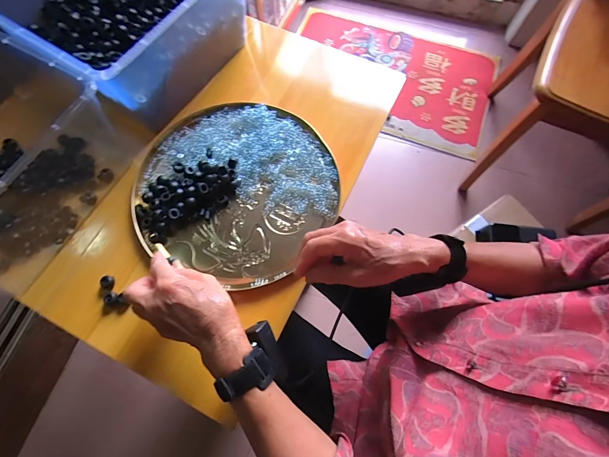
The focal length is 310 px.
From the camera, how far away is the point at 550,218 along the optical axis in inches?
45.48

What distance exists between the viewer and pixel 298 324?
475mm

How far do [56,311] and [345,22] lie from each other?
1395 millimetres

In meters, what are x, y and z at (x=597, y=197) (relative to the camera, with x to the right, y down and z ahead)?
(1.010, -0.106, 1.081)

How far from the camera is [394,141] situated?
109.1 cm

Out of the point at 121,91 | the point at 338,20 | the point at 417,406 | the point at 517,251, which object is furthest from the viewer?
the point at 338,20

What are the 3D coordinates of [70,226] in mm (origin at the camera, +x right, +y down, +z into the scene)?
(-334, -2, 430)

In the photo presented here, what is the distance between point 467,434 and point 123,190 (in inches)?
20.09

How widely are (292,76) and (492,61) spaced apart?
1.026m

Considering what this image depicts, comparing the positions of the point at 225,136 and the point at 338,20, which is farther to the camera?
the point at 338,20

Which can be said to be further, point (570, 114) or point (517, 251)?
point (570, 114)

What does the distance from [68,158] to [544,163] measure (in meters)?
1.302

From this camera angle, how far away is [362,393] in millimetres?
413

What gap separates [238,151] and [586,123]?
75.0 cm

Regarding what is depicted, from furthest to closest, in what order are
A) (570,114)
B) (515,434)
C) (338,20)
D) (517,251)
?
(338,20) → (570,114) → (517,251) → (515,434)

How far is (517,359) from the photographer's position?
272 millimetres

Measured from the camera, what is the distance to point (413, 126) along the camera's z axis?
1.107m

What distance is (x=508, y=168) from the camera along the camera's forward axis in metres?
1.065

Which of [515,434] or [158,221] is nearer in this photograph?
[515,434]

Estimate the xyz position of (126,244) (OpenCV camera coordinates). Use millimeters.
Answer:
(-253, 23, 430)

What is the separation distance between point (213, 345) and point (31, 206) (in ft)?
1.183

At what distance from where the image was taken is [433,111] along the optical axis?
1136 mm

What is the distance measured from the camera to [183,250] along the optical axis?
16.66 inches
